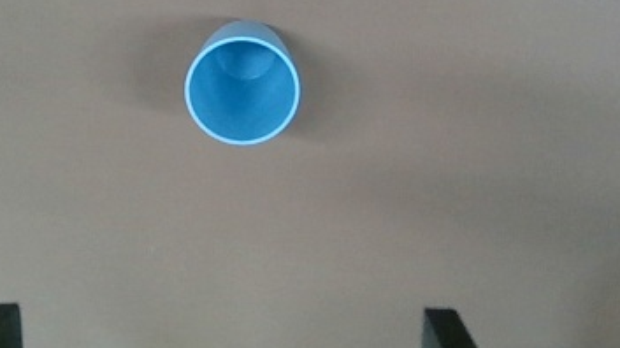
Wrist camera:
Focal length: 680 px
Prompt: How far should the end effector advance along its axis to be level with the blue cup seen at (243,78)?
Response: Looks like 40.7 centimeters.

